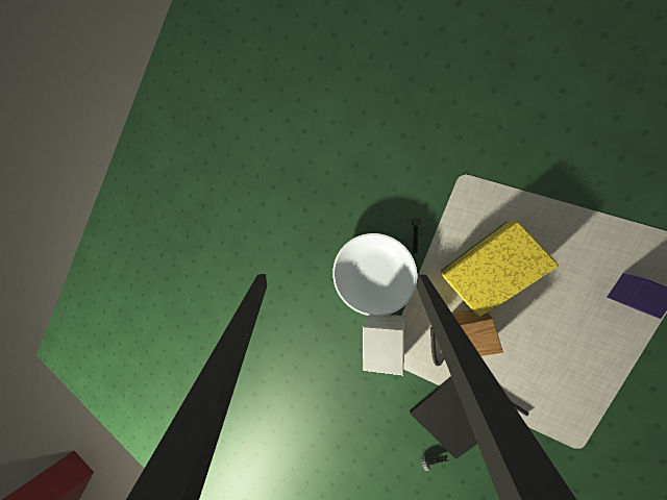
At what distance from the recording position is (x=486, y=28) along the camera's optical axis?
35.5 centimetres

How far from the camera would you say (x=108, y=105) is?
66.81 inches

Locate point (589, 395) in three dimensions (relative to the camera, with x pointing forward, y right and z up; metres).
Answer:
(0.364, 0.349, -0.198)

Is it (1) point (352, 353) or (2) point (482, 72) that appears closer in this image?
(2) point (482, 72)

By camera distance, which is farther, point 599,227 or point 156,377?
point 156,377

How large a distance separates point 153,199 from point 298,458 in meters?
0.576

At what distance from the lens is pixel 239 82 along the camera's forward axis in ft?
1.507

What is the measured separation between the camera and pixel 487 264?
349 millimetres

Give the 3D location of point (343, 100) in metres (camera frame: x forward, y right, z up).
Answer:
(0.415, 0.015, 0.232)

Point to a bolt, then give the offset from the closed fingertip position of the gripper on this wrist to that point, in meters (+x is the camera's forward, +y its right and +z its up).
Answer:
(415, 235), offset (0.272, 0.118, 0.035)

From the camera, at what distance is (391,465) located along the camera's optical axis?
45.3cm

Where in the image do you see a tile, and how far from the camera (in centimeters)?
(446, 419), 41.2 centimeters

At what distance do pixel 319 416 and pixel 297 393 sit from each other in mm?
55

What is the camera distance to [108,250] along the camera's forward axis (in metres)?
0.582

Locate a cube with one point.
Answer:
(480, 331)

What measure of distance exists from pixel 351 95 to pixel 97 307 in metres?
0.705

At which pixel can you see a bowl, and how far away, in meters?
(374, 274), 0.424 meters

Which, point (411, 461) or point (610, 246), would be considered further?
point (411, 461)

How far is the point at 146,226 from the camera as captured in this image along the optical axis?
54.6 cm

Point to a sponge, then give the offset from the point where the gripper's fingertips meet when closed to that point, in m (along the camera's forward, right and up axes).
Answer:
(498, 268), offset (0.221, 0.210, -0.010)

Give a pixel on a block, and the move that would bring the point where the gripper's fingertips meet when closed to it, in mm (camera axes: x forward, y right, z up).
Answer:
[384, 344], offset (251, 67, -119)

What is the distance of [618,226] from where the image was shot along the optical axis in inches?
13.29

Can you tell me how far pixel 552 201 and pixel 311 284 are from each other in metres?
0.367
